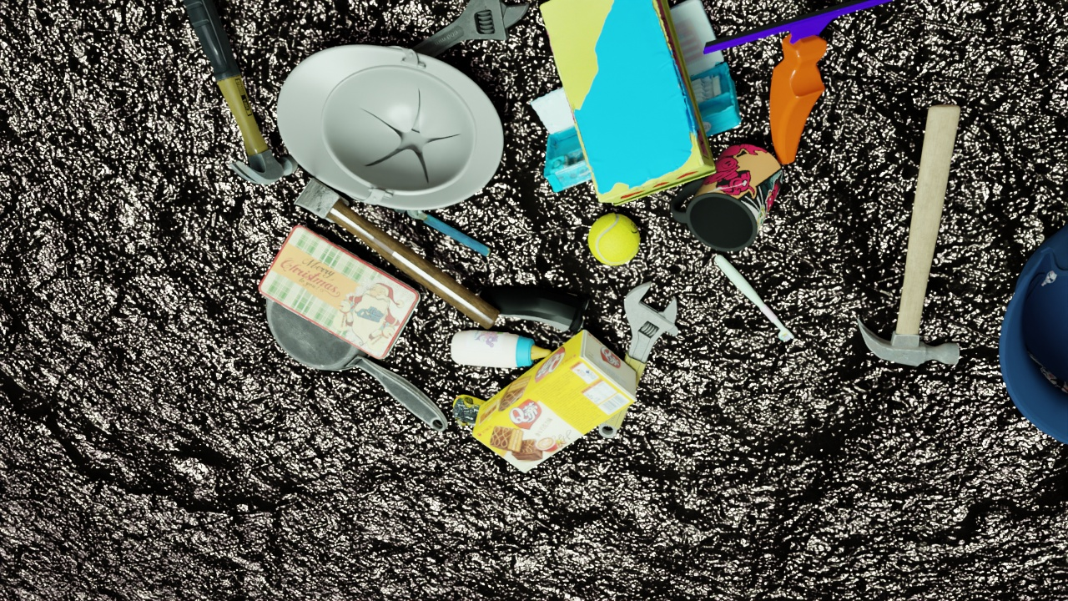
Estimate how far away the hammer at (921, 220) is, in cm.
90.6
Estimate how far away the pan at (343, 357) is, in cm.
118.6
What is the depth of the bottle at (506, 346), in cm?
110.8
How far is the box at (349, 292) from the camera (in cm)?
109.1
